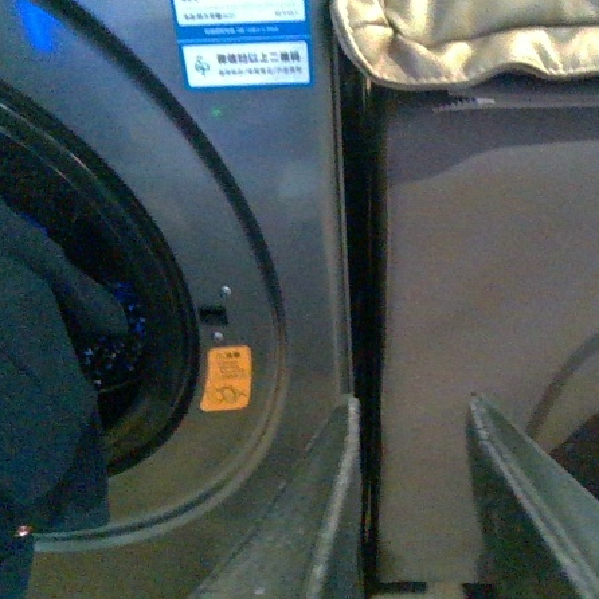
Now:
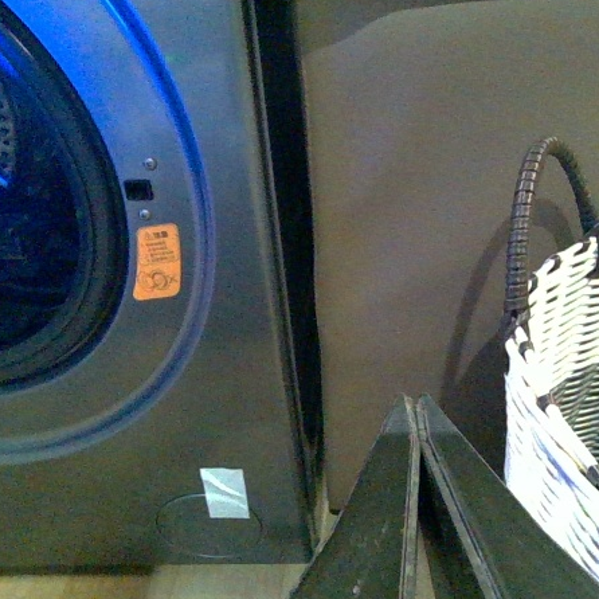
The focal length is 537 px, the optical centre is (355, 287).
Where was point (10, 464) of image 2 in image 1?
[66, 546]
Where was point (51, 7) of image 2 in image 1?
[136, 150]
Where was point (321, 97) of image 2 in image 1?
[406, 226]
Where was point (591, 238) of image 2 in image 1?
out of view
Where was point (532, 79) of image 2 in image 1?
out of view
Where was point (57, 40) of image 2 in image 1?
[139, 179]
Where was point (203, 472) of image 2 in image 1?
hidden
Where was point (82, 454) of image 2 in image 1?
[139, 541]
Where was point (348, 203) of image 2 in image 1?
[425, 322]
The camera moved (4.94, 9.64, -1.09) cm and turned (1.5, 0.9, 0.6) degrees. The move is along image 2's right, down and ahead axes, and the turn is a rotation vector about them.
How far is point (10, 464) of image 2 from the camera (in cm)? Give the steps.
In image 1: (66, 546)
Lens distortion: small
With the camera's turn undone = (66, 546) rotated by (-1.5, -0.9, -0.6) degrees = (54, 569)
Parallax in y = 569 - 464 = 105 px
Pixels from centre = 569 - 287 = 282 px
Depth = (focal length * move down - pixels from centre * move ahead) / parallax = (537 * 9.64 - 282 * (-1.09)) / 105 = (5176.68 - (-307.38)) / 105 = 5484.06 / 105 = 52.2 cm
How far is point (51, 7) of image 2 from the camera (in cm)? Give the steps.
In image 1: (136, 150)
Lens distortion: small
With the camera's turn undone = (136, 150) rotated by (-1.5, -0.9, -0.6) degrees = (126, 166)
Parallax in y = 166 - 7 = 159 px
Pixels from centre = 166 - 287 = -121 px
Depth = (focal length * move down - pixels from centre * move ahead) / parallax = (537 * 9.64 - (-121) * (-1.09)) / 159 = (5176.68 - 131.89) / 159 = 5044.79 / 159 = 31.7 cm
